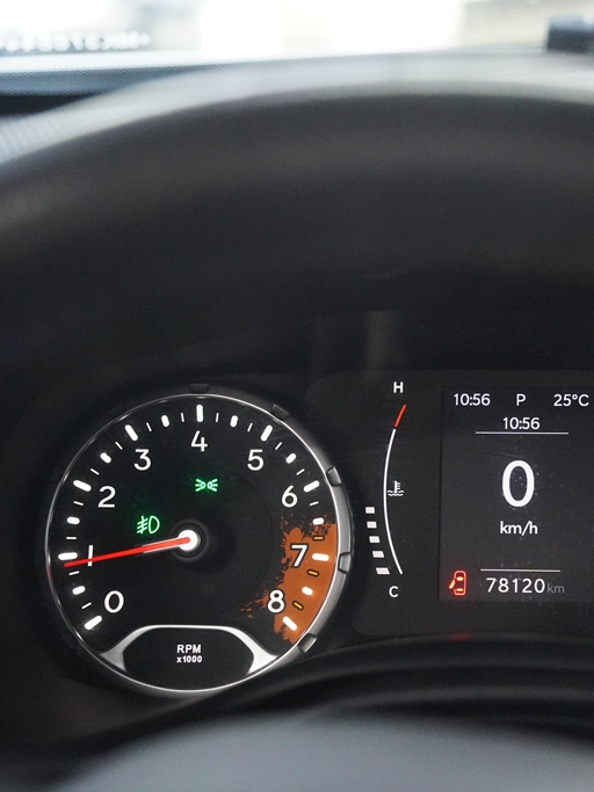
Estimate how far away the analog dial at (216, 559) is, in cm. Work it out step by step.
Endpoints: (197, 385), (197, 694)
Physical size ≈ 10.4 cm
Size in pixels = 694 − 385 = 309 px
Focal length ≈ 1810 px
Depth = focal length × physical size ÷ size in pixels = 1810 × 10.4 ÷ 309 = 60.9 cm
